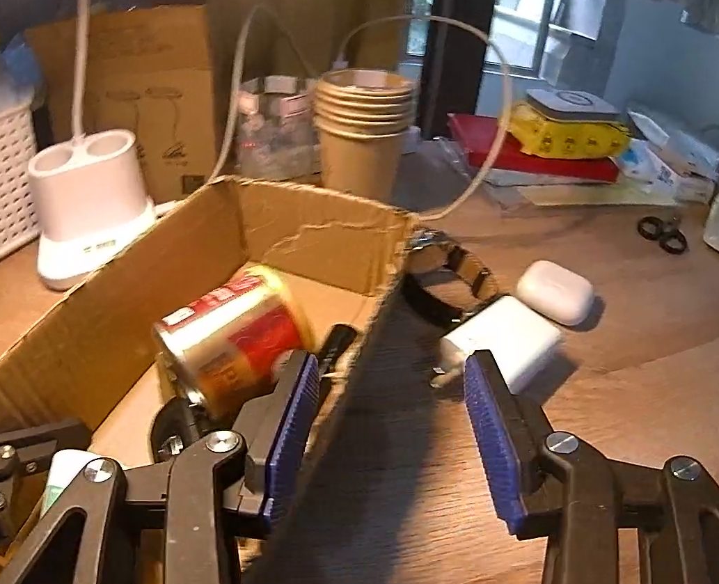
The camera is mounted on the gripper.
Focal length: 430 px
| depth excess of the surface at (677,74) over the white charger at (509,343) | 146.1 centimeters |
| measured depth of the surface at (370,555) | 15.9 centimeters |
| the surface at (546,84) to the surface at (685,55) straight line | 88.3 centimeters |
